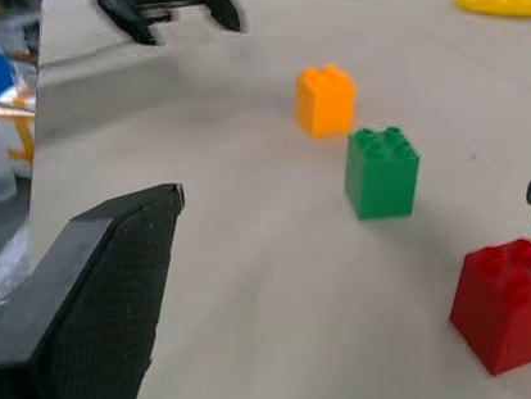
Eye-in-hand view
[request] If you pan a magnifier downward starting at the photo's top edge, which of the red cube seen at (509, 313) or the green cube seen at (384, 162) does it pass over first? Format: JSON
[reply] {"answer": "the green cube"}
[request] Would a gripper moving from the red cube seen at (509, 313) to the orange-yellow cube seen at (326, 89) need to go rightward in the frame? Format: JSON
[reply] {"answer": "no"}
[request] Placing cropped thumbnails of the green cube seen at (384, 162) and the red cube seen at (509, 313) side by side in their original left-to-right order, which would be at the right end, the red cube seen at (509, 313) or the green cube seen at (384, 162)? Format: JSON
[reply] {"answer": "the red cube"}
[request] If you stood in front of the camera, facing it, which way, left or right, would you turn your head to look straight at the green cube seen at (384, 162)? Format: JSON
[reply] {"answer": "left"}
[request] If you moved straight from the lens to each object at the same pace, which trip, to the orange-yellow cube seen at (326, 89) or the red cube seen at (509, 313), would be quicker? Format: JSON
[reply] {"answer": "the red cube"}
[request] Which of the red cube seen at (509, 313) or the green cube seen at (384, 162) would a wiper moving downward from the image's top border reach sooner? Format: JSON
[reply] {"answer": "the green cube"}
